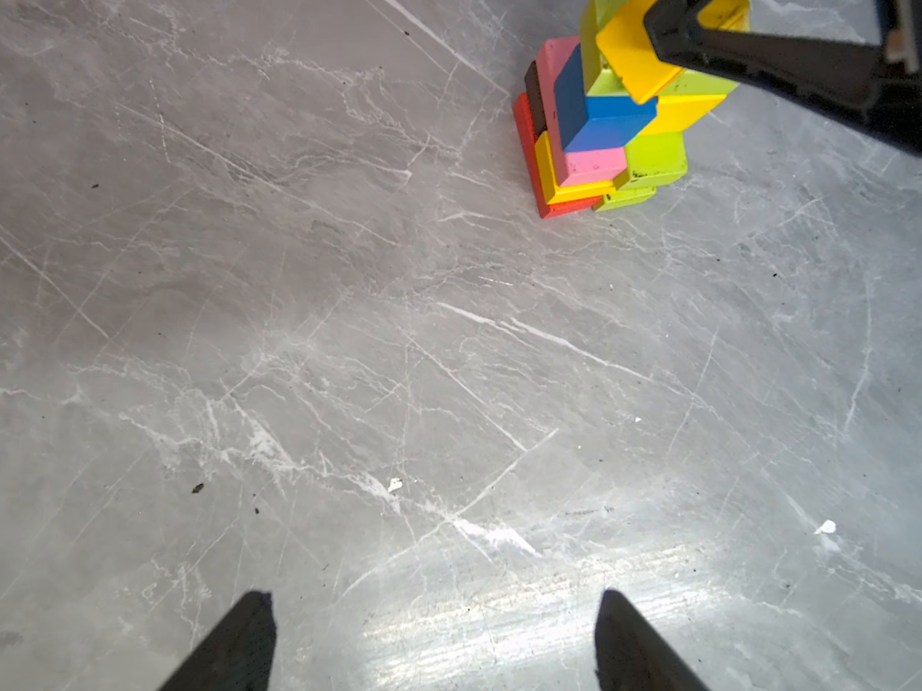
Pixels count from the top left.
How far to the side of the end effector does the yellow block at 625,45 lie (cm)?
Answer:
7.0cm right.
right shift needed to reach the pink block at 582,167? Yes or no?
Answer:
Yes.
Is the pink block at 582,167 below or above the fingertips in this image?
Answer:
In the image, the pink block at 582,167 is above the fingertips.
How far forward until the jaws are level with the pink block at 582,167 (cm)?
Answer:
About 16.7cm, forward only.
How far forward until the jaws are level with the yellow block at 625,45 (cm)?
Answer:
The yellow block at 625,45 is 13.2cm ahead.
